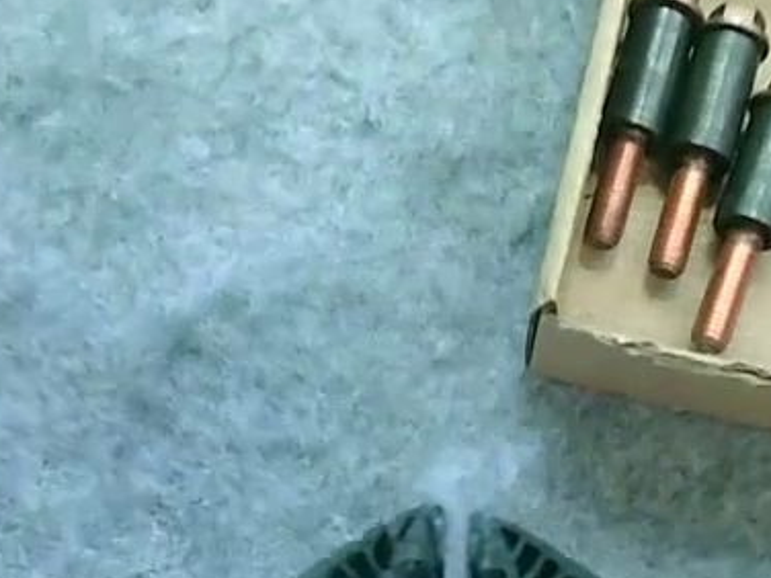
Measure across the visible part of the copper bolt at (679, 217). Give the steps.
Actual size ~ 3.4 cm
Edge pixels: (662, 275), (699, 153)
Size in pixels = sqrt((699 - 662)**2 + (275 - 153)**2) = 127 px
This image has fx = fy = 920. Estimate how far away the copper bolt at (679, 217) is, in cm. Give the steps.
Depth = focal length * actual size / size in pixels = 920 * 3.4 / 127 = 24.6 cm
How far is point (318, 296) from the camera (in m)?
0.236
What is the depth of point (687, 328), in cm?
23.8
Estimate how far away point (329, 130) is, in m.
0.248
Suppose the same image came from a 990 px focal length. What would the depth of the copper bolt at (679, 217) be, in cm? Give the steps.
Depth = focal length * actual size / size in pixels = 990 * 3.4 / 127 = 26.5 cm
